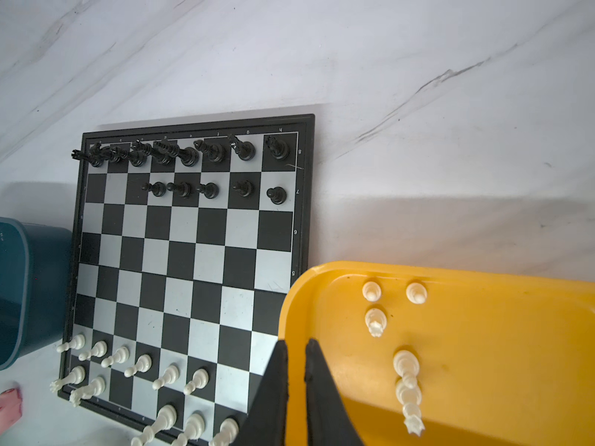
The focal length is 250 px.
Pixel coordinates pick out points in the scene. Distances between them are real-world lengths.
Question: how far is it pixel column 408, row 325 to pixel column 170, row 151
No need to be exact. Tell me briefly.
Answer: I get 10 in.

Question: What's the distance from my viewpoint to pixel column 241, row 288? No need to be exact. Tell me briefly.
Answer: Maybe 10 in.

Question: Range to pixel column 124, row 174? No need to be exact. Tell me briefly.
Answer: That's 12 in.

Question: Guess how far pixel column 68, row 335 is from the lens. No need to be exact. Tell me briefly.
Answer: It's 12 in away.

Question: Please identify which of pixel column 170, row 151 and pixel column 487, row 169 is nearest the camera. Tell me briefly.
Answer: Pixel column 487, row 169 is the nearer one.

Question: If you measured straight from pixel column 487, row 169 to pixel column 241, row 288 with a ruler, what would you get? No need to be exact. Tell me briefly.
Answer: It's about 9 in.

Question: Find the distance between pixel column 408, row 325 and the camera. No need to be exact. Tell me briefly.
Answer: I'd say 9 in.

Question: Compute the depth of pixel column 445, row 145 in camera coordinates. No need to be exact. Tell me briefly.
Answer: About 8 in.

